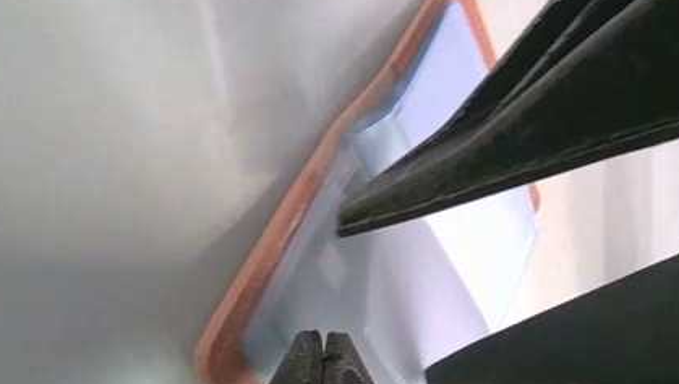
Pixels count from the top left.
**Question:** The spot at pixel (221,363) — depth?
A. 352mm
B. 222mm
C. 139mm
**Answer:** C. 139mm

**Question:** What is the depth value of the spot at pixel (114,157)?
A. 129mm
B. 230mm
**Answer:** A. 129mm

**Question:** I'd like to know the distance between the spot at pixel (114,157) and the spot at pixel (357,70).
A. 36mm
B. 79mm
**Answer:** B. 79mm

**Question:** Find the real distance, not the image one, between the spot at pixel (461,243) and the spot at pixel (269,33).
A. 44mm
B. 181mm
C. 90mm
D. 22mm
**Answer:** C. 90mm

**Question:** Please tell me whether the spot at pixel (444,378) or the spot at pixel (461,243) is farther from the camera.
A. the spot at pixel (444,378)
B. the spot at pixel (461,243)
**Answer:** B. the spot at pixel (461,243)

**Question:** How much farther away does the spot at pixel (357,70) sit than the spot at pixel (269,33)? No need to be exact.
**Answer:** 27mm

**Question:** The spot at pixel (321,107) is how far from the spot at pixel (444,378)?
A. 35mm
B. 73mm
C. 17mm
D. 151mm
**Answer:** B. 73mm

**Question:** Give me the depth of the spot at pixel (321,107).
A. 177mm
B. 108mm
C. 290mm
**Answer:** A. 177mm

